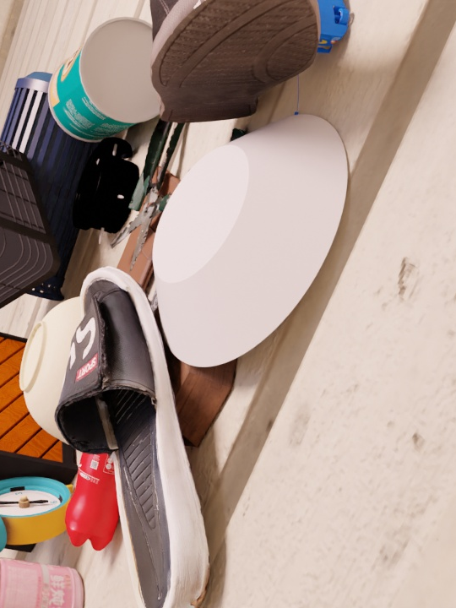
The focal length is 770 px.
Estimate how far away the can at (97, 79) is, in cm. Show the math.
Edges: (104, 22), (104, 138)
True span ≈ 12.2 cm
Span in the image = 138 − 22 = 116 px
Distance = focal length × true span ÷ span in the image = 770 × 12.2 ÷ 116 = 81.0 cm
